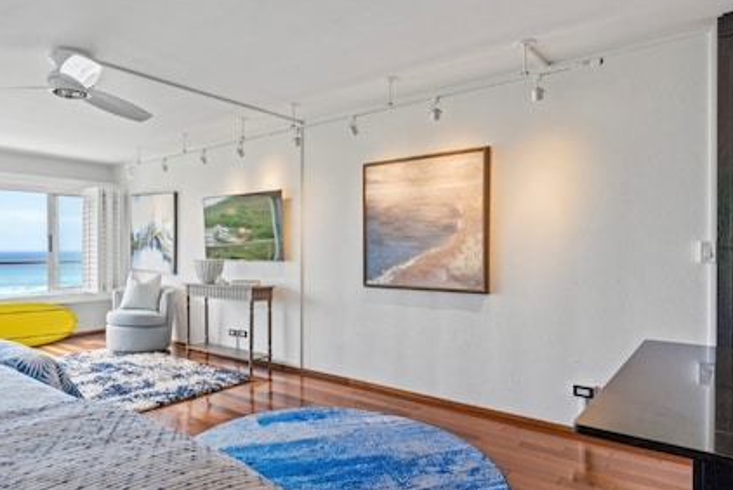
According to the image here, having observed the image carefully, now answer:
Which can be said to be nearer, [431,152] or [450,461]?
[450,461]

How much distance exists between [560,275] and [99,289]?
19.1 ft

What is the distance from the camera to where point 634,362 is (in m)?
1.73

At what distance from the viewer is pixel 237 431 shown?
3.19 m

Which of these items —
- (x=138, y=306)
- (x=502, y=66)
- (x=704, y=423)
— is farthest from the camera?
(x=138, y=306)

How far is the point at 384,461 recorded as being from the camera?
2.84 meters

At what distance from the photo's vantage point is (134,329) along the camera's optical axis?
5.28 metres

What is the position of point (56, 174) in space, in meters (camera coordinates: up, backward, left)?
(0.93, -5.99, 4.09)

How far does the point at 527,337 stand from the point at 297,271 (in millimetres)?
2199

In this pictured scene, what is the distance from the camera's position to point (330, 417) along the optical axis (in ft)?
11.5

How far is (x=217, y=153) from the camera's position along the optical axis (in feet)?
17.9

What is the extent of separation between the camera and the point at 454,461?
9.54ft

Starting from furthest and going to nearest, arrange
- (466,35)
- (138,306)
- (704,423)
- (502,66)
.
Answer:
1. (138,306)
2. (502,66)
3. (466,35)
4. (704,423)

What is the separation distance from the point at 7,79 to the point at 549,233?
12.8 ft

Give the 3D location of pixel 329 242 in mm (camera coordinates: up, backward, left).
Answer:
(29, -4626, 373)

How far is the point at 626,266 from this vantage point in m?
3.31

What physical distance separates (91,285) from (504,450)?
227 inches

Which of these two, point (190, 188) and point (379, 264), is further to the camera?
point (190, 188)

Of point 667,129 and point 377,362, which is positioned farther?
point 377,362

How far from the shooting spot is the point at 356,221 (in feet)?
14.6

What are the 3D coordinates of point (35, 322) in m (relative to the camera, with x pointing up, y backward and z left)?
(-0.96, -5.64, 4.11)

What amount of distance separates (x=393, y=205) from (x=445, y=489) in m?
2.23

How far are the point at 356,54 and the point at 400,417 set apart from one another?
248 centimetres
